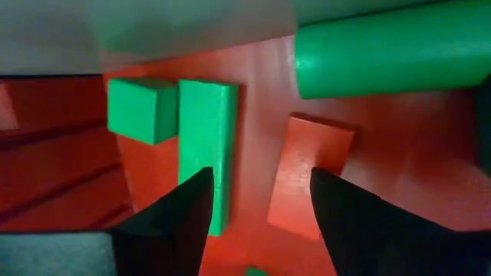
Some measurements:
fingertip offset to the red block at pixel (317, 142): 1.0 in right, 0.4 in up and 0.8 in forward
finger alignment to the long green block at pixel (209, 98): 1.1 in left and 1.1 in up
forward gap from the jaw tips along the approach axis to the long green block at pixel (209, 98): 1.3 in
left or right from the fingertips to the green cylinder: right
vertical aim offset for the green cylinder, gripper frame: 2.1 in up
